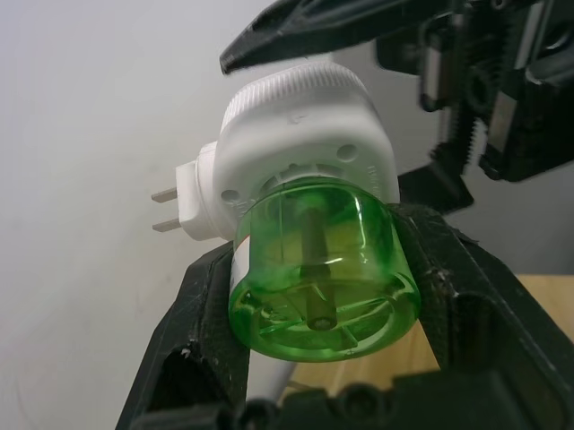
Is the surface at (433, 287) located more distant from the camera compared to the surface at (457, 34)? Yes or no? No.
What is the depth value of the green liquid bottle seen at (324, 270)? Approx. 6.8 centimetres.
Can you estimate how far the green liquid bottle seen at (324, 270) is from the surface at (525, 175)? Approx. 8.6 centimetres.
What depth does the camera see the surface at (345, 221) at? Approx. 7.5 centimetres.
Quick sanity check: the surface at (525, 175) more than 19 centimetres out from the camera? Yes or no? No.
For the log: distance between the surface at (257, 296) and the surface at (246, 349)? Approx. 2.1 centimetres.
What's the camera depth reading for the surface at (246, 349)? Approx. 8.3 centimetres.
